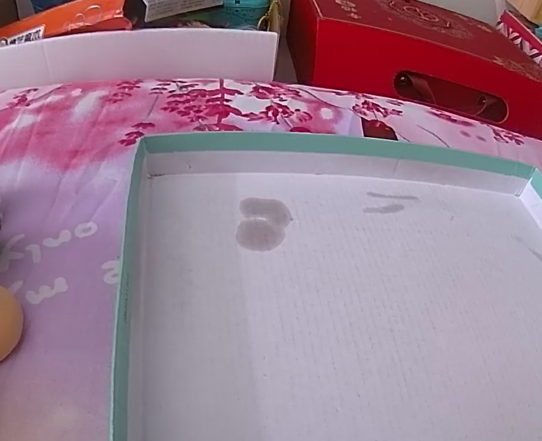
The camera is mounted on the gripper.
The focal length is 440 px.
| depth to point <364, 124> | 36.0 cm |
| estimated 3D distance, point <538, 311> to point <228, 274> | 19.1 cm |
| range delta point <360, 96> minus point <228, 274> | 17.6 cm |
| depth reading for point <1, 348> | 17.2 cm |
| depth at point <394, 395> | 18.7 cm |
